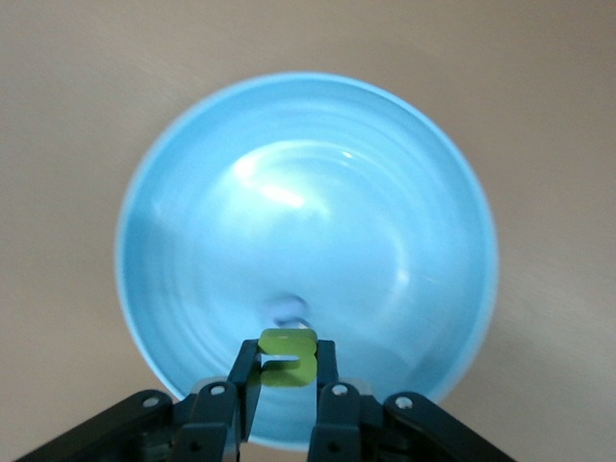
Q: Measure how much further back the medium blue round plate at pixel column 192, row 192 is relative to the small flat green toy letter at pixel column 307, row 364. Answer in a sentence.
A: The medium blue round plate at pixel column 192, row 192 is more remote from the camera than the small flat green toy letter at pixel column 307, row 364 by 65 millimeters.
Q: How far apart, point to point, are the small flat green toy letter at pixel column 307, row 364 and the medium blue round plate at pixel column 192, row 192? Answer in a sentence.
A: The small flat green toy letter at pixel column 307, row 364 and the medium blue round plate at pixel column 192, row 192 are 119 millimeters apart.
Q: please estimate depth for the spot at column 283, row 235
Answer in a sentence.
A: The distance from the camera to the spot at column 283, row 235 is 218 millimeters.
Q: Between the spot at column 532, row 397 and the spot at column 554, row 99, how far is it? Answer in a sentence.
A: The spot at column 532, row 397 lies at a distance from the spot at column 554, row 99 of about 175 millimeters.
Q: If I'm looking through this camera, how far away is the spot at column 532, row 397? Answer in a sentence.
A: From the lens, the spot at column 532, row 397 is about 220 millimeters away.
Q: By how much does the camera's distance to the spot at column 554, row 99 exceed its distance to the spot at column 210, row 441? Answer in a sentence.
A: The spot at column 554, row 99 sits deeper in the scene than the spot at column 210, row 441, by 124 millimeters.
